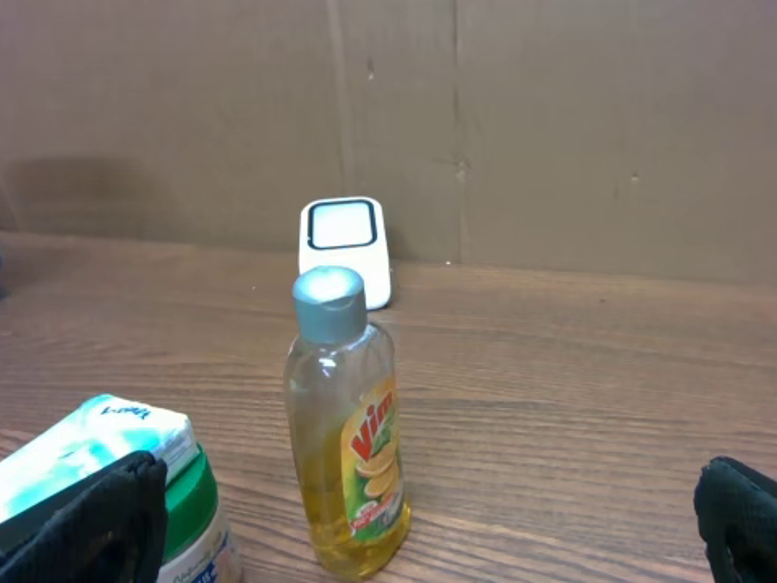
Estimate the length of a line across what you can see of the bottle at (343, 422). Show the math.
Actual size ~ 5.0 cm
Endpoints: (290, 428), (396, 417)
Size in pixels = sqrt((396 - 290)**2 + (428 - 417)**2) = 107 px
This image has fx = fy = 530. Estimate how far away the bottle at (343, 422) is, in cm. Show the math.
Distance from the camera = focal length * actual size / size in pixels = 530 * 5.0 / 107 = 24.8 cm
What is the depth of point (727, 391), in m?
0.410
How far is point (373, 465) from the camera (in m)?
0.251
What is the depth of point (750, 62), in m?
0.491
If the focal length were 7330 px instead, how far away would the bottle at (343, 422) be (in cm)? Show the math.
Distance from the camera = focal length * actual size / size in pixels = 7330 * 5.0 / 107 = 342.5 cm
